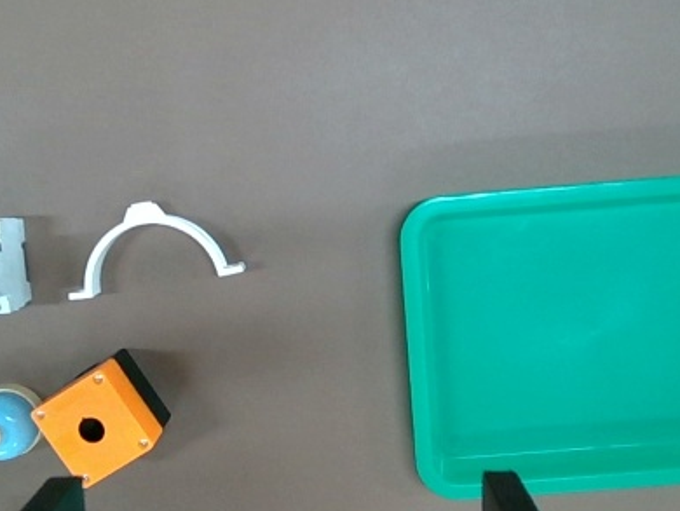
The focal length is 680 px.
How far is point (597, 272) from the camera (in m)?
0.580
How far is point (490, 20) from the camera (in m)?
0.553
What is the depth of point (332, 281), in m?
0.587
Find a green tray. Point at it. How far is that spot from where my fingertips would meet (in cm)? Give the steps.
Where the fingertips would meet: at (284, 485), depth ≈ 16.4 cm
Green tray: at (609, 332), depth ≈ 58.7 cm
Forward = object depth - fingertip depth = 58.7 - 16.4 = 42.3 cm
Right of the fingertips ≈ 25.6 cm
Down from the fingertips ≈ 2.1 cm
Distance = sqrt(forward^2 + right^2 + down^2) = sqrt(42.3^2 + 25.6^2 + 2.1^2) = 49.5 cm
